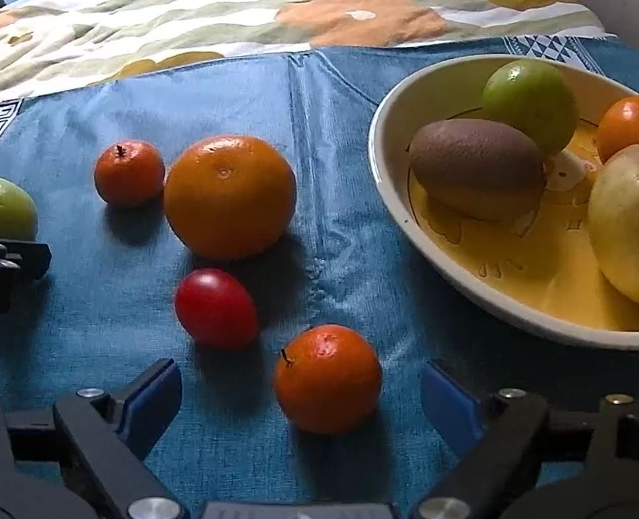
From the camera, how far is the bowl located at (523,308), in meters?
~0.16 meters
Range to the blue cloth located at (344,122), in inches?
~11 inches
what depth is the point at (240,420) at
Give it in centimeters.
~17 centimeters
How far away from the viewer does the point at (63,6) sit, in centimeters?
~93 centimeters
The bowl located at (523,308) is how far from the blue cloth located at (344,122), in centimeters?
~17 centimeters
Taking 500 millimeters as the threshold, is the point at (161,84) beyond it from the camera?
No
